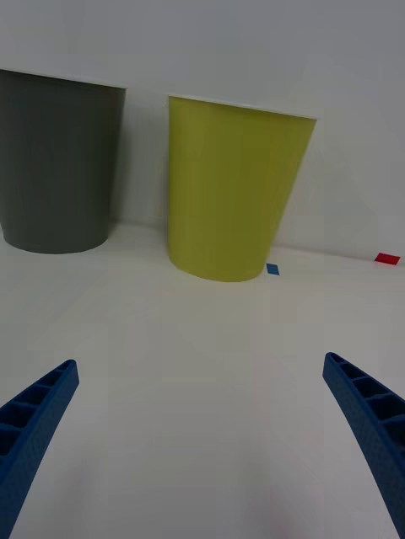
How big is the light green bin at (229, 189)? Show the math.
True span ≈ 22.8 cm
Edge pixels: (215, 280), (243, 107)
Apparent span = √((243 - 215)² + (280 - 107)²) = 175 px
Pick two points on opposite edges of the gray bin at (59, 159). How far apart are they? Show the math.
True span ≈ 22.9 cm
Edge pixels: (41, 252), (63, 79)
Apparent span = √((63 - 41)² + (252 - 79)²) = 174 px
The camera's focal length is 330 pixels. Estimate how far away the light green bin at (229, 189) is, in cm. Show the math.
Depth = focal length · true span / apparent span = 330 · 22.8 / 175 = 43.0 cm
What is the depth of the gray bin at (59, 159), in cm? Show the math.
Depth = focal length · true span / apparent span = 330 · 22.9 / 174 = 43.4 cm
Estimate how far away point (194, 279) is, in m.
0.472
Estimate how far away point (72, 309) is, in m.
0.369
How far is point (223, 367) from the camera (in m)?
0.323
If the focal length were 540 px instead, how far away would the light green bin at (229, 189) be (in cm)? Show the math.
Depth = focal length · true span / apparent span = 540 · 22.8 / 175 = 70.4 cm
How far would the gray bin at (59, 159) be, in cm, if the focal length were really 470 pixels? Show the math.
Depth = focal length · true span / apparent span = 470 · 22.9 / 174 = 61.9 cm
